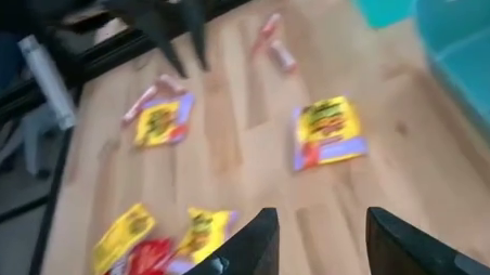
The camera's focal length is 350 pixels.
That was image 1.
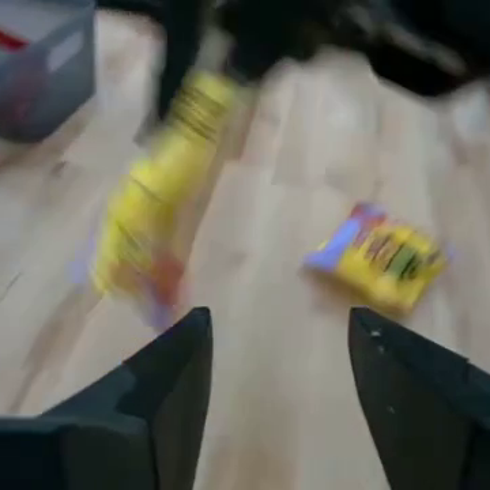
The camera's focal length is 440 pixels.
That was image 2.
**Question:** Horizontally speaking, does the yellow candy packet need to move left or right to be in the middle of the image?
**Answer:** Left

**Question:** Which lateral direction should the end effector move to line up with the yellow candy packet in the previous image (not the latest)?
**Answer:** Left

